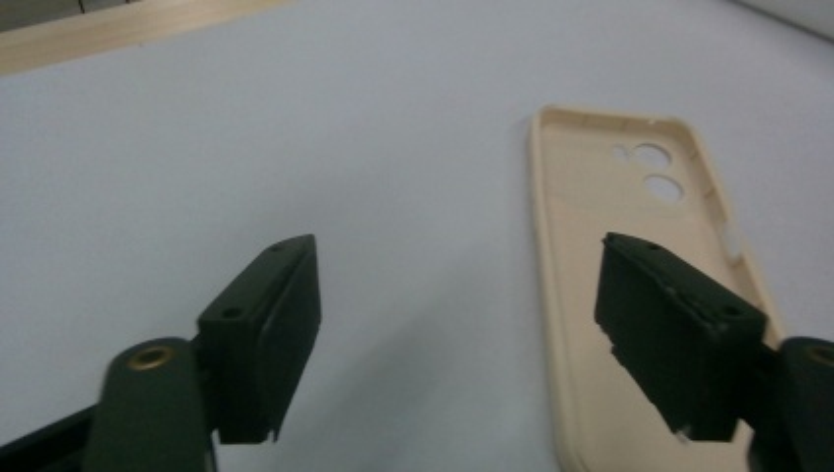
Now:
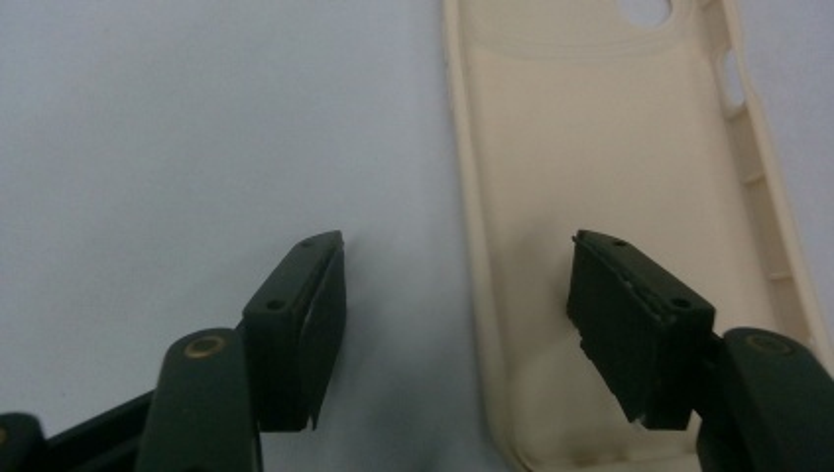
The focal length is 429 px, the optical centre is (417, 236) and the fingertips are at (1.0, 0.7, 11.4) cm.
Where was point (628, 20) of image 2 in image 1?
[654, 196]
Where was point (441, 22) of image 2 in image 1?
[530, 179]
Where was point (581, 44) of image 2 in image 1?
[622, 205]
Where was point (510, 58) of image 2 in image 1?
[575, 206]
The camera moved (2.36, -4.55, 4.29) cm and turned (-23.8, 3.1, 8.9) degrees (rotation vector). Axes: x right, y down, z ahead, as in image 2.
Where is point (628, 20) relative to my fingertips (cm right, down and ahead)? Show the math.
Match in image 1: (654, 196)
Lens distortion: small
With the camera's turn undone = (654, 196) rotated by (23.8, -3.1, -8.9) degrees = (634, -40)
Disparity in y = -40 − 20 = -60 px
Pixels from centre = -40 − 236 = -276 px
Depth = (focal length × move down − pixels from centre × move ahead) ÷ disparity = (429 × (-4.55) − (-276) × 4.29) ÷ (-60) = (-1951.95 − (-1184.04)) ÷ (-60) = -767.91 ÷ (-60) = 12.8 cm
Right of the camera = (x − centre x) × depth ÷ focal length = (628 − 417) × 12.8 ÷ 429 = 6.3 cm
Down from the camera = (y − centre y) × depth ÷ focal length = (20 − 236) × 12.8 ÷ 429 = -6.4 cm
From the fingertips = (right, down, depth) − fingertips = (6.3, -6.4, 12.8) − (1.0, 0.7, 11.4) = (5.3, -7.1, 1.4) cm
Would the fingertips close on that exact spot? no
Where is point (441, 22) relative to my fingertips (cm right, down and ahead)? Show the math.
Match in image 1: (530, 179)
Lens distortion: small
With the camera's turn undone = (530, 179) rotated by (23.8, -3.1, -8.9) degrees = (495, -42)
Disparity in y = -42 − 22 = -64 px
Pixels from centre = -42 − 236 = -278 px
Depth = (focal length × move down − pixels from centre × move ahead) ÷ disparity = (429 × (-4.55) − (-278) × 4.29) ÷ (-64) = (-1951.95 − (-1192.62)) ÷ (-64) = -759.33 ÷ (-64) = 11.9 cm
Right of the camera = (x − centre x) × depth ÷ focal length = (441 − 417) × 11.9 ÷ 429 = 0.7 cm
Down from the camera = (y − centre y) × depth ÷ focal length = (22 − 236) × 11.9 ÷ 429 = -5.9 cm
From the fingertips = (right, down, depth) − fingertips = (0.7, -5.9, 11.9) − (1.0, 0.7, 11.4) = (-0.3, -6.6, 0.5) cm
Would the fingertips close on that exact spot? no
